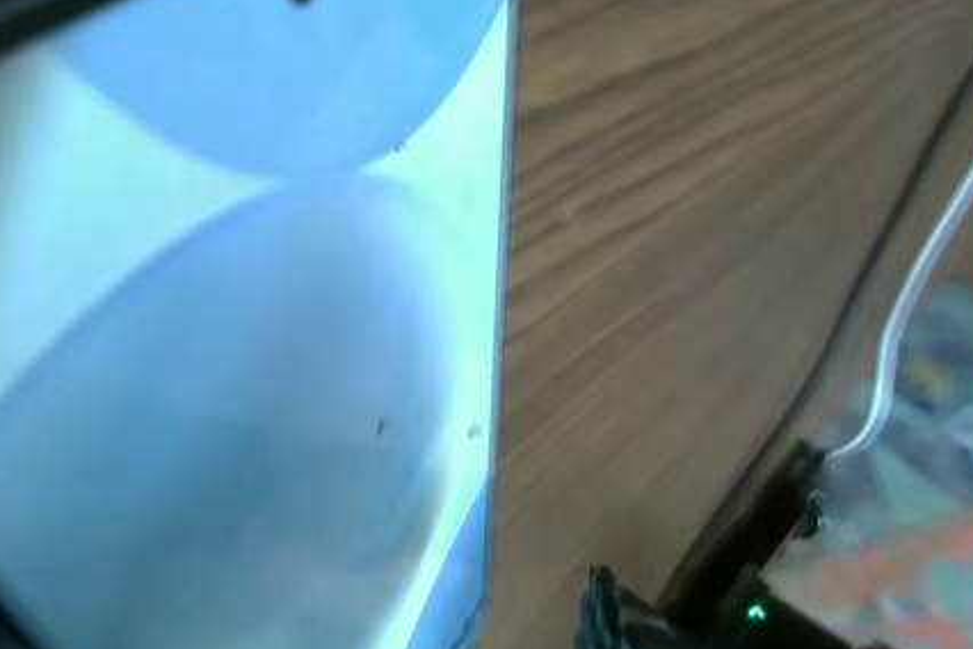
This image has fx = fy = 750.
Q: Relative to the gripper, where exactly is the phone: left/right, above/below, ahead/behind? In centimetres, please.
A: 2.2 left / 5.0 up / 1.6 back
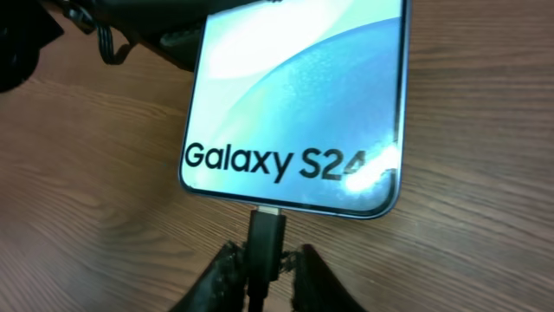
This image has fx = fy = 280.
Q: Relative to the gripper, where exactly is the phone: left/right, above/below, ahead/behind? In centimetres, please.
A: 0.7 right / 4.2 up / 1.0 forward
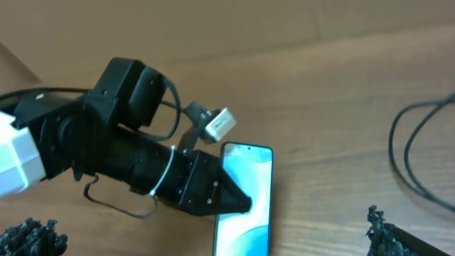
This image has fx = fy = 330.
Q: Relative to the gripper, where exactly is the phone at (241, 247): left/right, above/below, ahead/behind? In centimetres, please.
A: 3.2 right / 24.2 down / 23.2 forward
